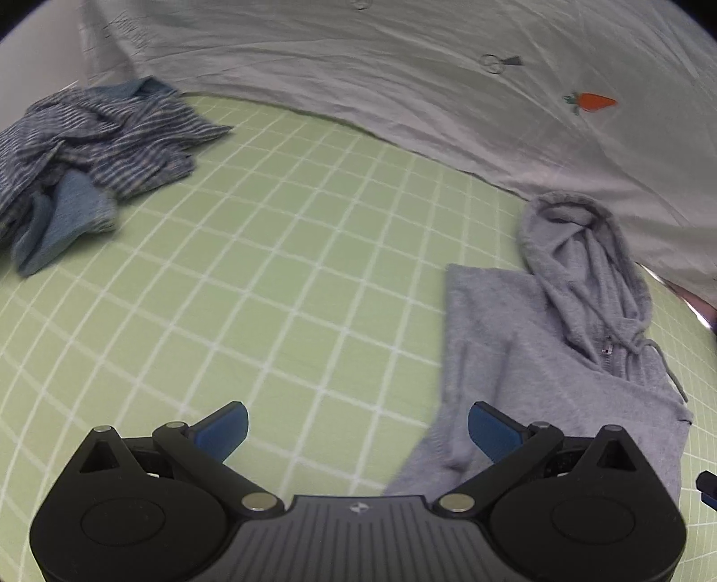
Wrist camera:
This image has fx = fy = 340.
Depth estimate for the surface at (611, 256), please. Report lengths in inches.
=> That's 13.7 inches.
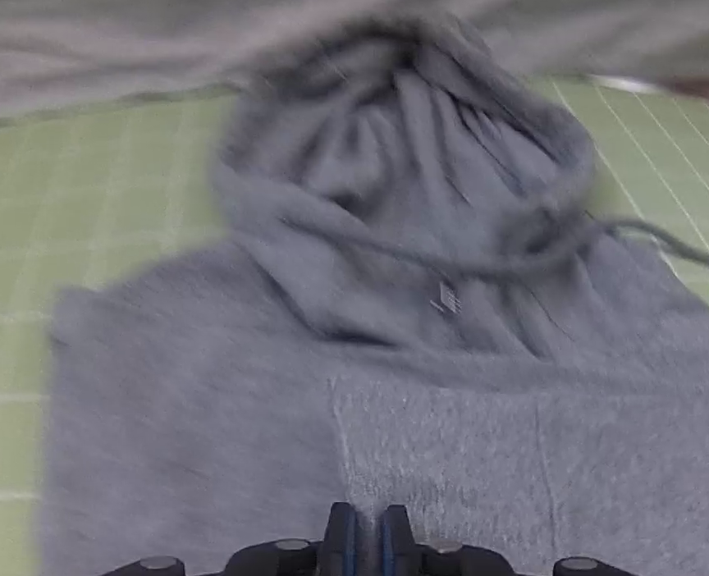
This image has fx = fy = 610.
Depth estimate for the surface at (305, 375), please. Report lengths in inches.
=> That's 9.5 inches.
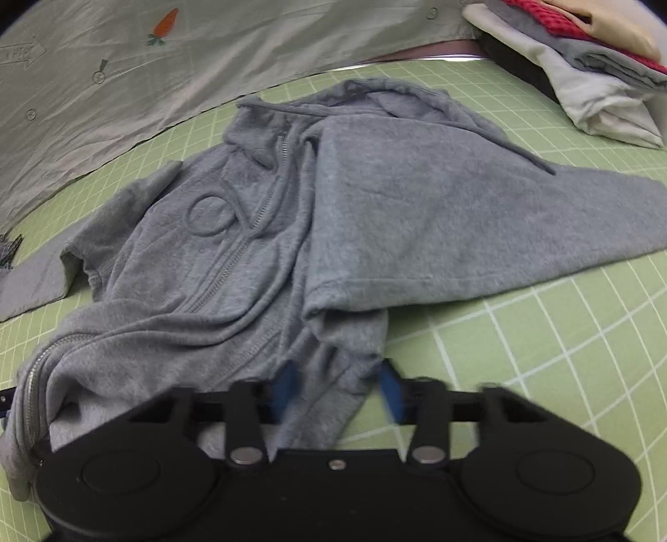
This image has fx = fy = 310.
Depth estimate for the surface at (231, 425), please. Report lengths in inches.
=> That's 2.6 inches.
